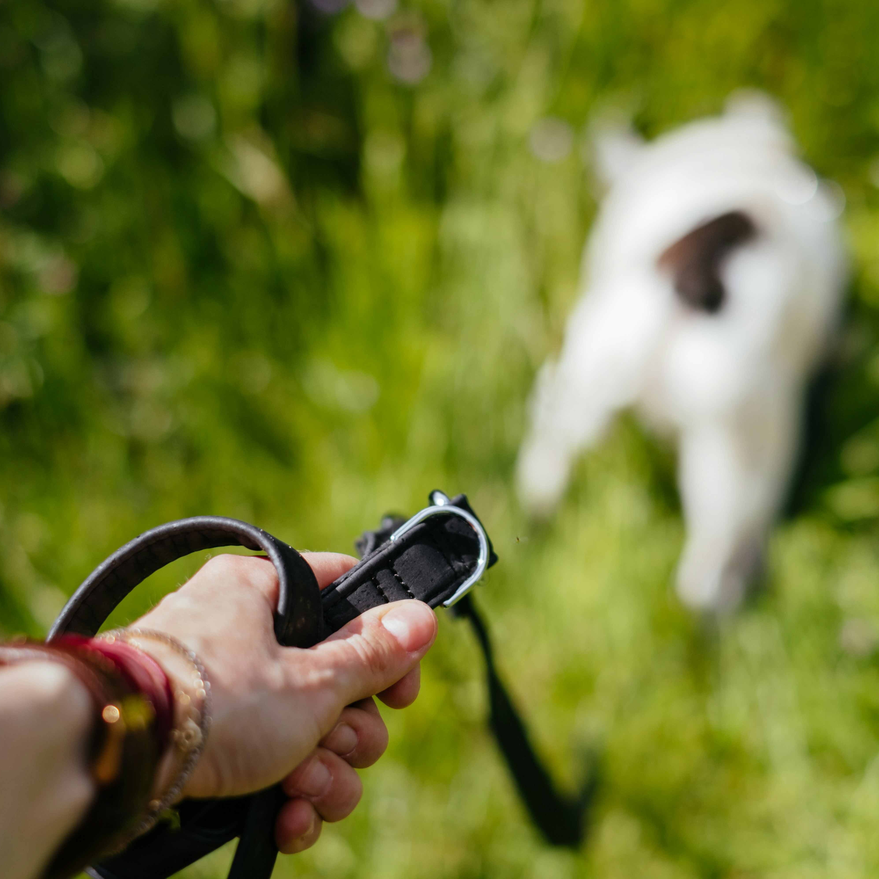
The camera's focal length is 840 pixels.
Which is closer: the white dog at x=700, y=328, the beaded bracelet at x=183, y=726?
beaded bracelet
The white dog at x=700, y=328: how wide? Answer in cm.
22.0
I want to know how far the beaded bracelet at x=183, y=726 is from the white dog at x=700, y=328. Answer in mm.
499
